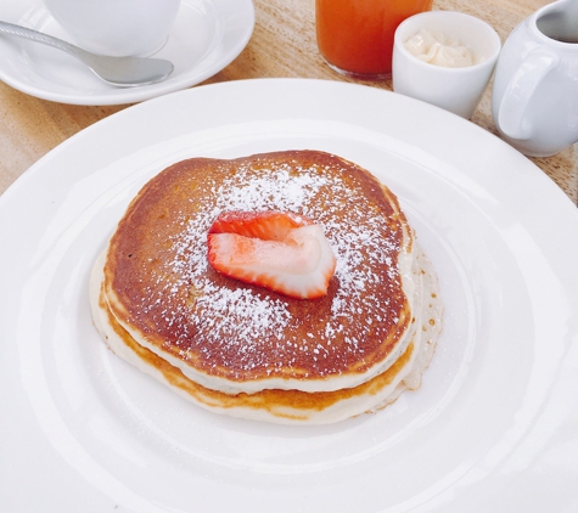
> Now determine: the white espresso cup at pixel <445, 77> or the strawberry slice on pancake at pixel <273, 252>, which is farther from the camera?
the white espresso cup
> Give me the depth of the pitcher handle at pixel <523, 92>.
approximately 40.4 centimetres
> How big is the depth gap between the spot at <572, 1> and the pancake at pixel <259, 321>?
approximately 6.5 centimetres
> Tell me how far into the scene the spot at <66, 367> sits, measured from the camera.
approximately 36.1 centimetres
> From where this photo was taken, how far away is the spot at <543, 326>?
approximately 36.2 centimetres
